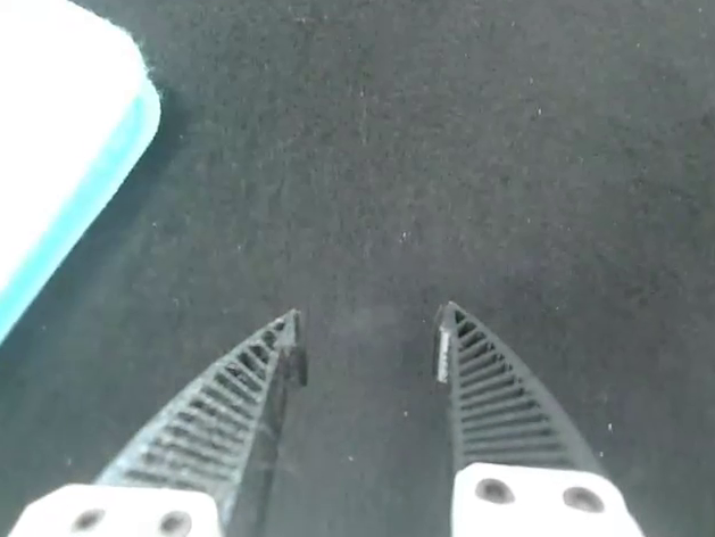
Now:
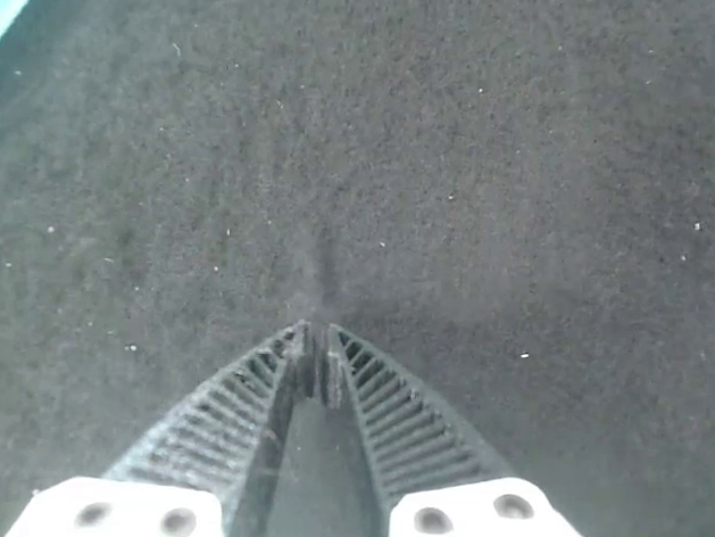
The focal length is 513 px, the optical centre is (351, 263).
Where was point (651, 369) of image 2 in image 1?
out of view
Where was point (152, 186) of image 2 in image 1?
hidden
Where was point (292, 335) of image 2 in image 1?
moved
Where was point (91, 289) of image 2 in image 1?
hidden
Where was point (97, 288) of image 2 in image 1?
hidden
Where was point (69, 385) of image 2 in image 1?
out of view
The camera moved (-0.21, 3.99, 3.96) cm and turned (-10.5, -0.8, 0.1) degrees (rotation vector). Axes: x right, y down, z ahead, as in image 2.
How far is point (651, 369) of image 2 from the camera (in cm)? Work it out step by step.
Match in image 1: out of view, so can't triangulate
Depth ≈ 13.6 cm
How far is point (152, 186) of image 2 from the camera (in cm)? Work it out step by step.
Match in image 1: hidden, so can't triangulate
Depth ≈ 14.4 cm
